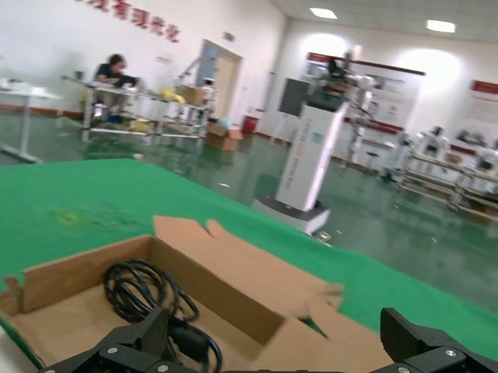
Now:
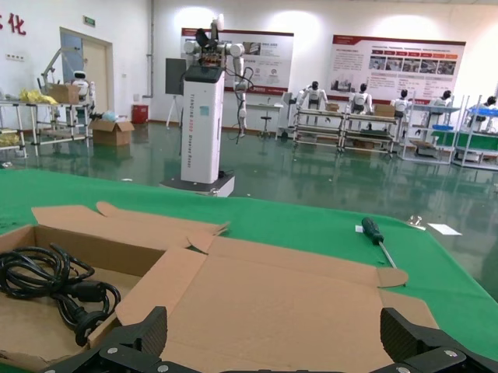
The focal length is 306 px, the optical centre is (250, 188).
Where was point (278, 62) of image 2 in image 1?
[399, 100]
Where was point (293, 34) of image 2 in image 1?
[425, 74]
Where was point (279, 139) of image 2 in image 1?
[382, 179]
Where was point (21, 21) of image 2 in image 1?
[177, 31]
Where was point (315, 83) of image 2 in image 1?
[439, 129]
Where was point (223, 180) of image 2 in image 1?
[317, 211]
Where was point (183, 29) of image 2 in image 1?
[309, 54]
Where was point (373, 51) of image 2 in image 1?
out of view
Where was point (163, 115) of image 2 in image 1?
[270, 130]
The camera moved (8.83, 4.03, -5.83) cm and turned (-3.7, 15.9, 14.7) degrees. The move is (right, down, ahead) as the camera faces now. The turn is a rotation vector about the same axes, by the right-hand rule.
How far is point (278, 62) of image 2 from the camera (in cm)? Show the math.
Same point in image 1: (399, 100)
Lens distortion: small
With the camera's turn undone = (399, 100) rotated by (3.7, -15.9, -14.7) degrees = (280, 63)
Shift in x = 280 - 278 = 2 px, too small to triangulate
Depth ≈ 636.8 cm
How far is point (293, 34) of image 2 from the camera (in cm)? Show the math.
Same point in image 1: (425, 74)
Lens distortion: small
With the camera's turn undone = (425, 74) rotated by (3.7, -15.9, -14.7) degrees = (296, 35)
Shift in x = 296 - 293 = 3 px, too small to triangulate
Depth ≈ 618.6 cm
